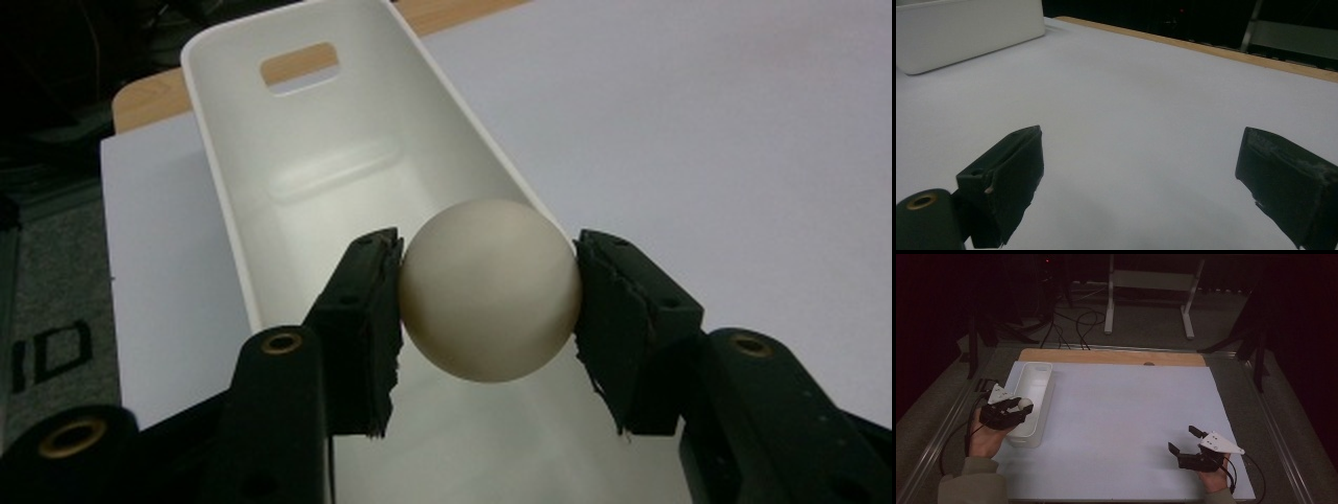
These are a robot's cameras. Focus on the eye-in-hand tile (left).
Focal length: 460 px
nearer of point column 560, row 131 and point column 823, row 30: Point column 560, row 131.
the white bin seen at column 318, row 189 observed depth: 11.0 inches.
nearer the camera, point column 466, row 148 or point column 699, row 91: Point column 466, row 148.
nearer to lens (point column 497, row 110 / point column 134, row 280): Point column 134, row 280.
depth to point column 44, row 169: 47.8 inches.
point column 497, row 110–the white bin seen at column 318, row 189 distance: 5.2 inches.
